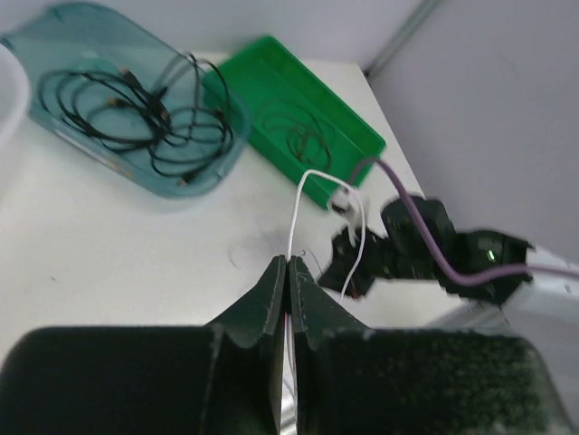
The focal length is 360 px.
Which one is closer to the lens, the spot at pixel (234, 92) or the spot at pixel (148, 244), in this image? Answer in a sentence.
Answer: The spot at pixel (148, 244) is the nearer one.
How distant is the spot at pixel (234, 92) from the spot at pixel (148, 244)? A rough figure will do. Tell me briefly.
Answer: 311 millimetres or so.
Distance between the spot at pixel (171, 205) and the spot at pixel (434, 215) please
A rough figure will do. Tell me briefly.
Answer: Looks like 417 millimetres.
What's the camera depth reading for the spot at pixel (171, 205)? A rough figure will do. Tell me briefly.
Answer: 599 millimetres from the camera.
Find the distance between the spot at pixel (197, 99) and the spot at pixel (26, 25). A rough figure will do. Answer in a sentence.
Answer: That's roughly 273 millimetres.
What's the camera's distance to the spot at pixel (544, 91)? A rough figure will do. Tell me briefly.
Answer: About 712 millimetres.
